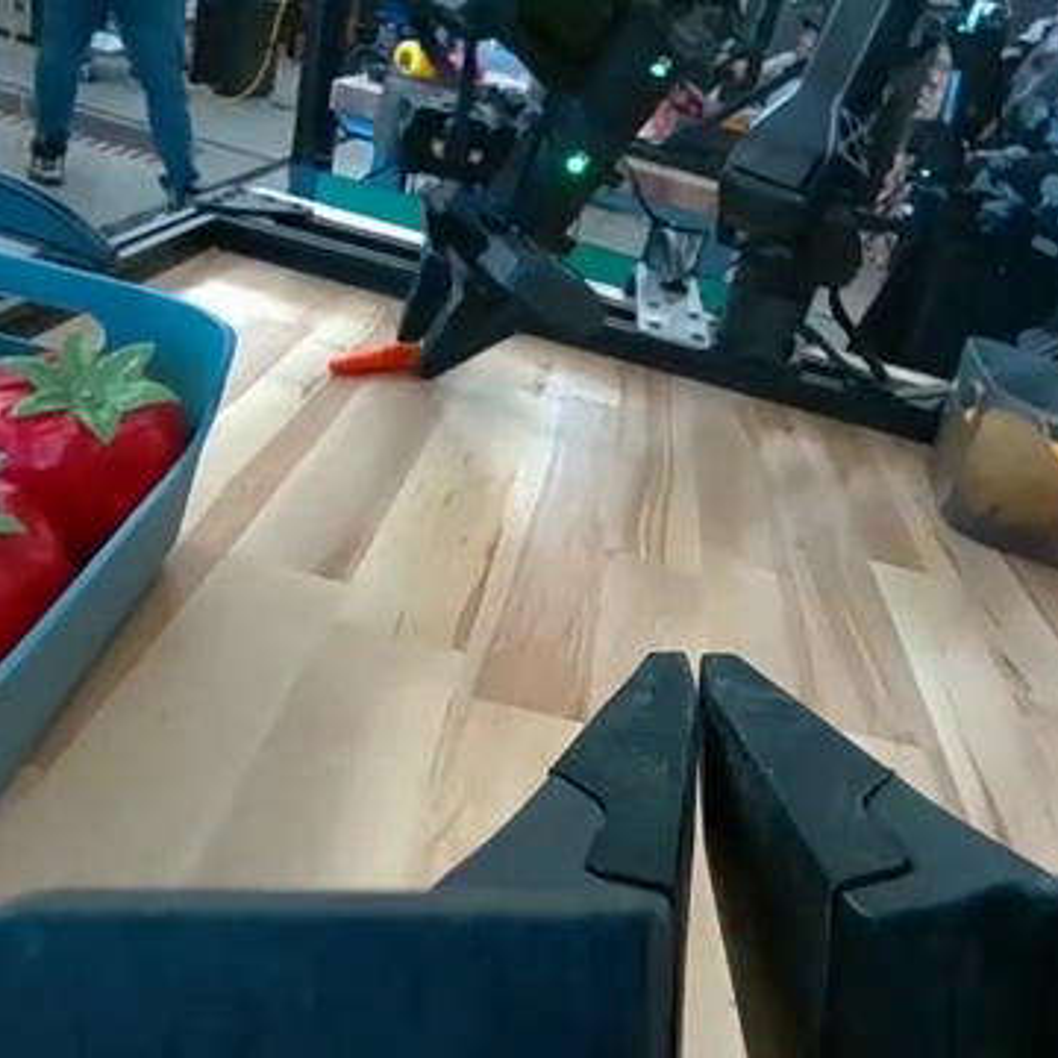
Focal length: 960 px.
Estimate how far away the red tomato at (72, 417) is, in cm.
29.2
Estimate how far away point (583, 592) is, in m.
0.37
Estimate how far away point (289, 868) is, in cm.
23.0
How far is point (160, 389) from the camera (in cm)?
28.5
